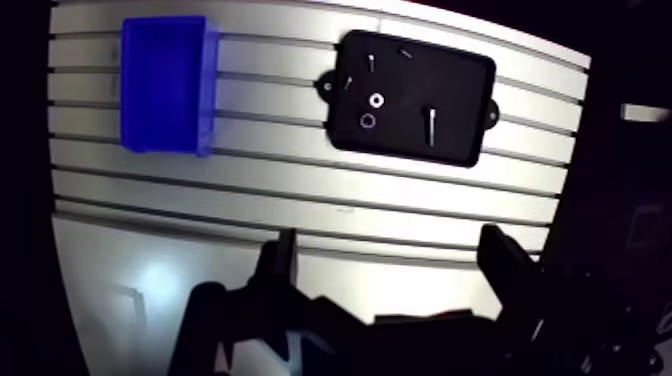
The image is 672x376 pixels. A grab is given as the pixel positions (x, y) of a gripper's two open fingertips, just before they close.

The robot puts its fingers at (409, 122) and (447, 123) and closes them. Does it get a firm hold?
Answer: Yes

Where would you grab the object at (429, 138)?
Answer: [[415, 128], [442, 126]]

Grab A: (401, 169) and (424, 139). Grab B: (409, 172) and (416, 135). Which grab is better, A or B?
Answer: B

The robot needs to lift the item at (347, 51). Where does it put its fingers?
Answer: [[397, 160], [413, 96]]

